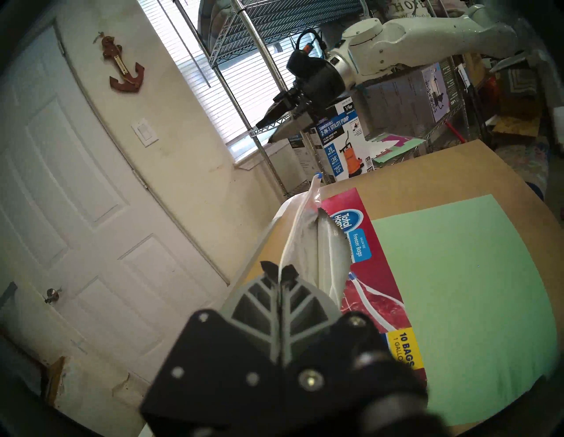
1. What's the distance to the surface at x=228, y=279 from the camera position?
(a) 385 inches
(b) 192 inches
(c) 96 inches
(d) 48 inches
d
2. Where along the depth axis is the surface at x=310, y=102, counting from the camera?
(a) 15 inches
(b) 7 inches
a
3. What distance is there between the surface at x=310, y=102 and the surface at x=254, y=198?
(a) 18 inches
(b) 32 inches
b
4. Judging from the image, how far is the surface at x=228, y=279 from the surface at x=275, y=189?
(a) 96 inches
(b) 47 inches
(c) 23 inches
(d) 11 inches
c
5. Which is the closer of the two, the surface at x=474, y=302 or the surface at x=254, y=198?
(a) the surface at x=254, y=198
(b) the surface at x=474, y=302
b
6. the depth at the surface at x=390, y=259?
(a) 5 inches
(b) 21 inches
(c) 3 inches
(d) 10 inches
d
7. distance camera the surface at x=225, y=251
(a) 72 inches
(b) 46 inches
b
